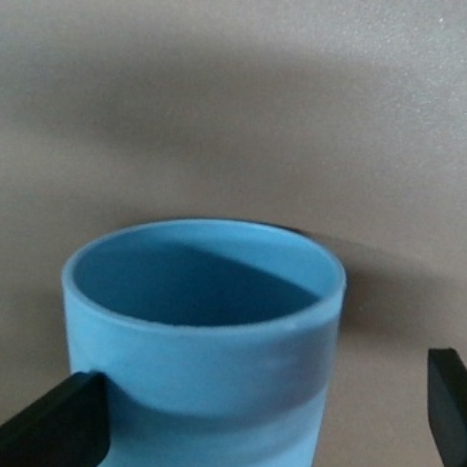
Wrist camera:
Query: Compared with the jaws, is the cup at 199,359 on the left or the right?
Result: Pretty sure it's left.
